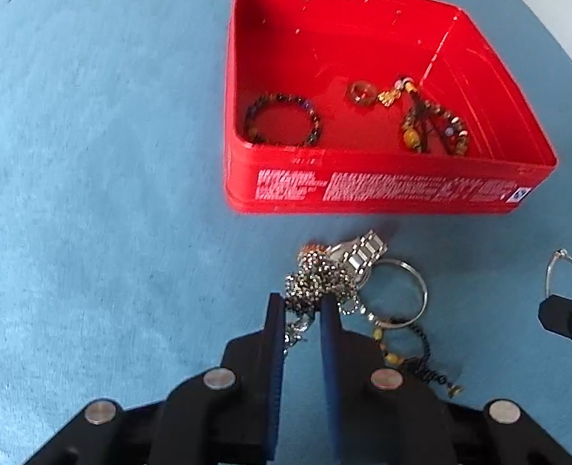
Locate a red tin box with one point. (382, 191)
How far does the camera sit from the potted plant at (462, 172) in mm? Not in this picture
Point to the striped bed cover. Not in view
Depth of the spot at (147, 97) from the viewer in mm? 288 mm
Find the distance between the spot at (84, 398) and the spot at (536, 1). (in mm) 1053 mm
